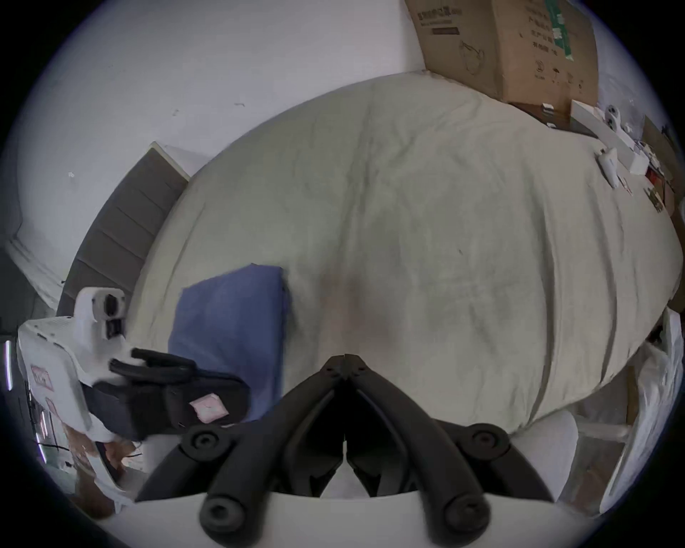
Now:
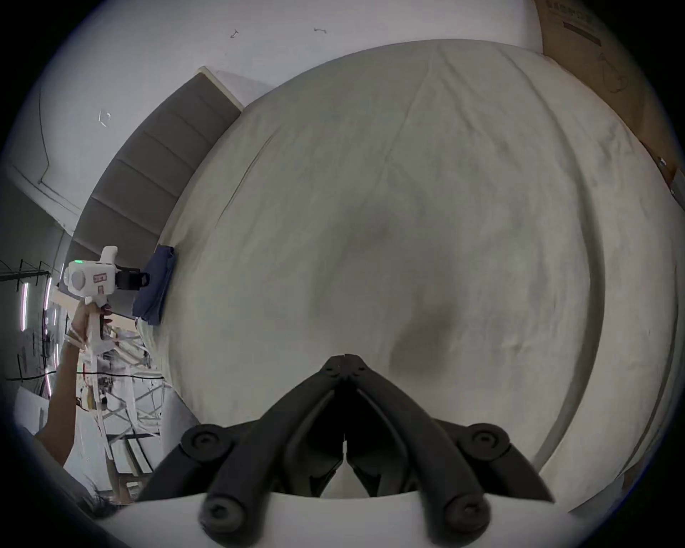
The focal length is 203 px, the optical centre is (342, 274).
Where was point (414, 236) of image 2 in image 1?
[251, 255]
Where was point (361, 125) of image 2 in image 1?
[245, 197]
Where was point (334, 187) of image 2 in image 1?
[226, 240]
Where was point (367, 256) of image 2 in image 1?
[233, 270]
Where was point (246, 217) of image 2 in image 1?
[188, 265]
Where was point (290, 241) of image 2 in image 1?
[207, 272]
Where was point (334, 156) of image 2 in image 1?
[229, 220]
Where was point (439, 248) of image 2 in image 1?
[259, 256]
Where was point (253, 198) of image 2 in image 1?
[192, 253]
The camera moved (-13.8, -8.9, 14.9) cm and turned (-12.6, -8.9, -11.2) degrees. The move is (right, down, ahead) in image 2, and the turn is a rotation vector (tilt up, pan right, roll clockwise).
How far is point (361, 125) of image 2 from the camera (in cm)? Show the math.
Same point in image 1: (245, 197)
Lens distortion: too large to triangulate
Depth by eye ≈ 23.0 cm
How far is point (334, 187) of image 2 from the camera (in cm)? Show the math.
Same point in image 1: (226, 240)
Lens distortion: too large to triangulate
Depth by eye ≈ 20.4 cm
